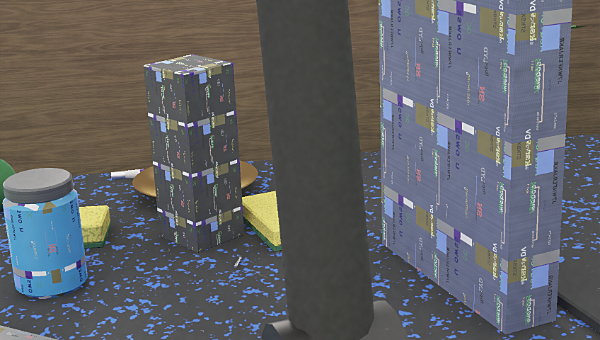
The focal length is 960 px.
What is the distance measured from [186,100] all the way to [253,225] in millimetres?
177

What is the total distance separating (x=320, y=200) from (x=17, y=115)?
1.110m

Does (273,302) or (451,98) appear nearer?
(451,98)

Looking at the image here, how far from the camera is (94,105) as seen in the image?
1.460 m

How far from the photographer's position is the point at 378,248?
1.014 m

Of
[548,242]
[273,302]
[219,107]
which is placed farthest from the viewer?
[219,107]

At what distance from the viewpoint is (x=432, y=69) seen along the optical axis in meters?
0.866

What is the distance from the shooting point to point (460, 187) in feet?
2.805

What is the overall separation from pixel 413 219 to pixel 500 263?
0.148 metres

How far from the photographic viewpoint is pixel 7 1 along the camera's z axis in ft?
4.577

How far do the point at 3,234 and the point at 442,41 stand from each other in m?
0.561

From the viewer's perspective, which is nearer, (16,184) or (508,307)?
(508,307)

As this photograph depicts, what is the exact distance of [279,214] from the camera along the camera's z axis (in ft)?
1.482

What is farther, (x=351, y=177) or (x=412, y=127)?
(x=412, y=127)

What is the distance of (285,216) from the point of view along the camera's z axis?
44.5cm

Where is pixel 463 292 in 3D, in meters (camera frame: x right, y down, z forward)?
(0.151, 0.112, 0.881)

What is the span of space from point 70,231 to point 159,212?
15.0 cm

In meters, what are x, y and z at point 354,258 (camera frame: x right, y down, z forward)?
(0.026, 0.041, 0.445)

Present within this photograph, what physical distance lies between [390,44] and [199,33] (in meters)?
0.573

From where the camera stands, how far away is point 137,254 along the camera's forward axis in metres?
1.025

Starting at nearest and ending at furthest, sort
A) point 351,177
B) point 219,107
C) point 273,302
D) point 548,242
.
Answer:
point 351,177 < point 548,242 < point 273,302 < point 219,107

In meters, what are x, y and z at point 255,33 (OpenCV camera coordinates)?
(-0.067, -0.207, 1.456)

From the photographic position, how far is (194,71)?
3.174 ft
